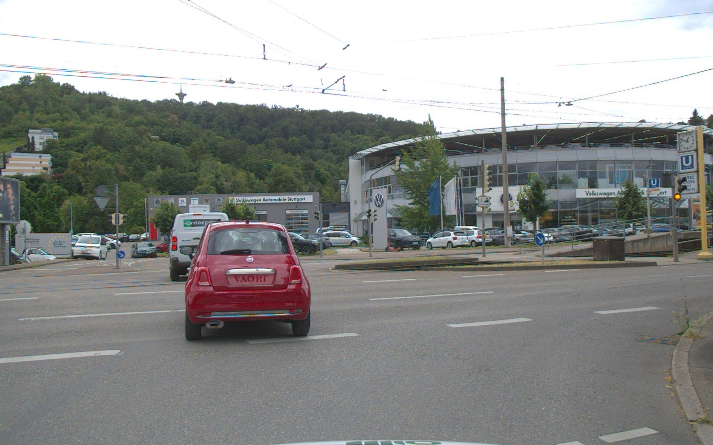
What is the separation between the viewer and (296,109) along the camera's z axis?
21297 millimetres

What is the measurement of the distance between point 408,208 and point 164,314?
2485 inches

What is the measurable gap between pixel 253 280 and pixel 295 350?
943 millimetres

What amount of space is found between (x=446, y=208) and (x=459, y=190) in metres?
3.21

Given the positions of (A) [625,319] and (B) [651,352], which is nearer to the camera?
(B) [651,352]

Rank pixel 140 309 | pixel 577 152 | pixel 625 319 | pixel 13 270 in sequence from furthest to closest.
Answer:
1. pixel 577 152
2. pixel 13 270
3. pixel 140 309
4. pixel 625 319

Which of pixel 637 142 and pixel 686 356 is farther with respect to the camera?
pixel 637 142

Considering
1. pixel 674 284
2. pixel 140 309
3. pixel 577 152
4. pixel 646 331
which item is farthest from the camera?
pixel 577 152

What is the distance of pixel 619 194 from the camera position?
71156 mm

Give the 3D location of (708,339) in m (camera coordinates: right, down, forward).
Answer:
(4.31, 1.44, 7.47)

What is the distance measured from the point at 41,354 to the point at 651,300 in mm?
10351

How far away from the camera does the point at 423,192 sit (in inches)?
2721

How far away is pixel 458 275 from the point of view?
1732cm

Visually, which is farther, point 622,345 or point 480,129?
point 480,129

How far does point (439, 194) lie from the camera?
65.2 metres

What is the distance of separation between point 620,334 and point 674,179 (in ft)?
52.2

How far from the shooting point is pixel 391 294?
12682mm

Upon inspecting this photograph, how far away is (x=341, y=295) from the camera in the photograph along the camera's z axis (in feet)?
41.5

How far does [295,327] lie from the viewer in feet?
24.7

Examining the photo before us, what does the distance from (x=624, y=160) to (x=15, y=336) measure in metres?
73.5

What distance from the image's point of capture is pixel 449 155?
7721 cm

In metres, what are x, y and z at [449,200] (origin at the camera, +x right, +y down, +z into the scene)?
(9.71, -1.93, 66.40)

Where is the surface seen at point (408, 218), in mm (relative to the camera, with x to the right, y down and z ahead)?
(5177, -78, 67654)
